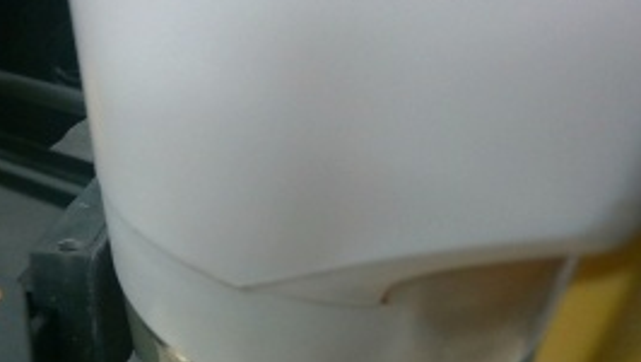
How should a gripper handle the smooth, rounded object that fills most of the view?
The gripper should close on opposite sides of it with gentle, even pressure, as its smooth, curved surface may slip.
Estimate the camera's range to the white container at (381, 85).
0.045 m
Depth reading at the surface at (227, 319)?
0.064 m
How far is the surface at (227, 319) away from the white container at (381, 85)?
0.036 m
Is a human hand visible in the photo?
No, no human hand is visible in the photo.
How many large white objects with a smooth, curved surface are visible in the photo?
There is one large white object with a smooth, curved surface.
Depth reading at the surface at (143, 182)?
0.057 m
